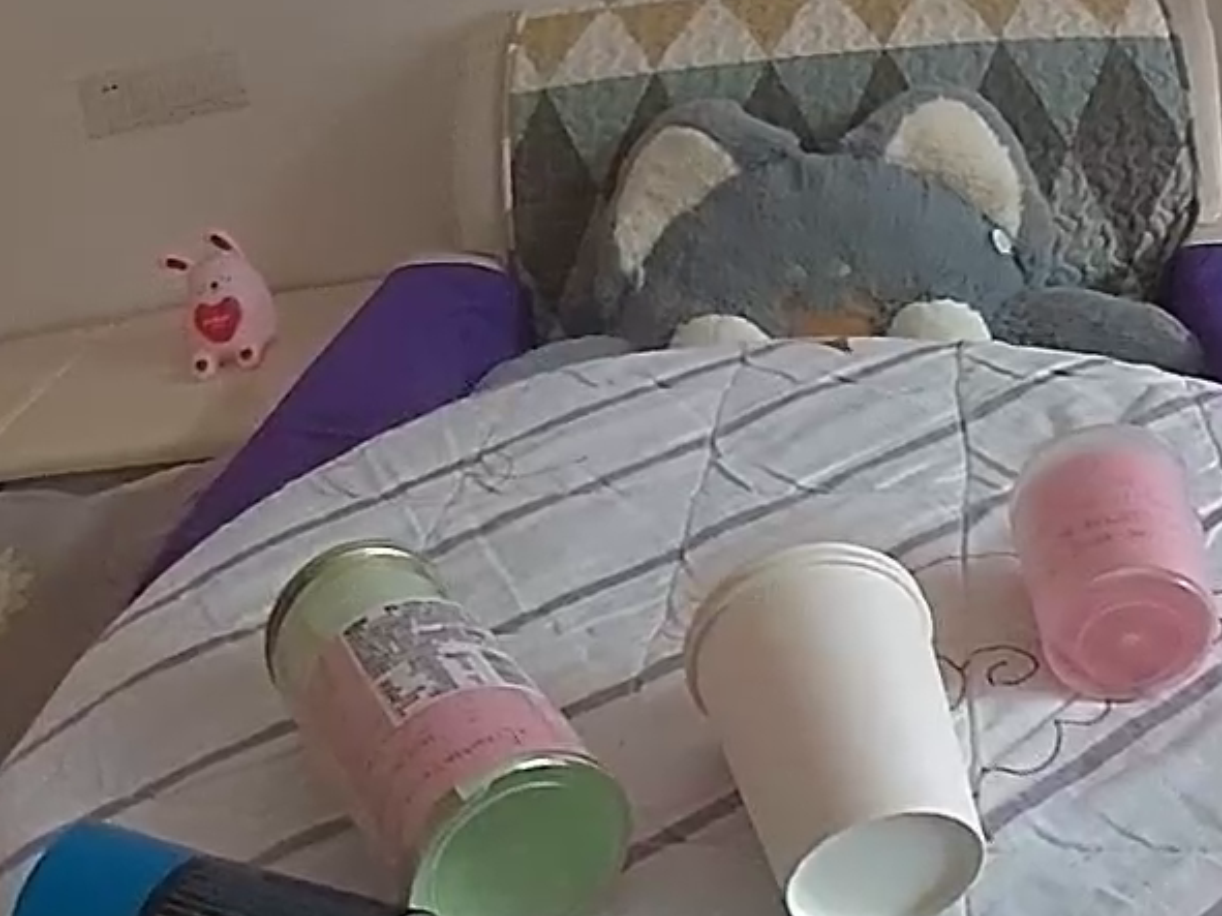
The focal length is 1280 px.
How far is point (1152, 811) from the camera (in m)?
0.356
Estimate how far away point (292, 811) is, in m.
0.387
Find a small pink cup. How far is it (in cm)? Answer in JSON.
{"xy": [1105, 524], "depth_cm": 38.4}
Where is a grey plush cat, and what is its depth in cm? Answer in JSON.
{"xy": [726, 234], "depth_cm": 106.0}
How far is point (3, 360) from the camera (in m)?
1.488
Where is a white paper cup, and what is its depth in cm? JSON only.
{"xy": [807, 646], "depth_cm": 34.2}
